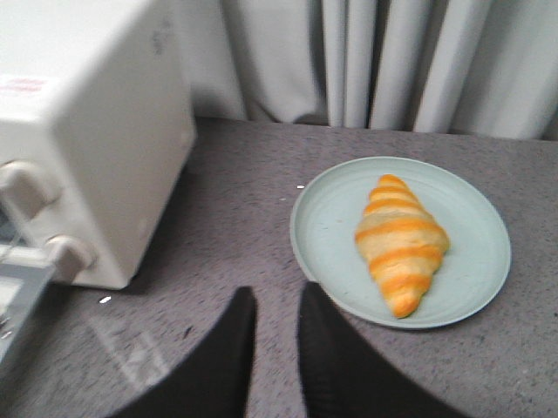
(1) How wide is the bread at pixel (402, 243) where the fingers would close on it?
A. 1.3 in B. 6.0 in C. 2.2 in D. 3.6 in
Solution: D. 3.6 in
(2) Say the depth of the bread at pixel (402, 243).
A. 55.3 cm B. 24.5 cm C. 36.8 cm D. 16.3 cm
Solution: C. 36.8 cm
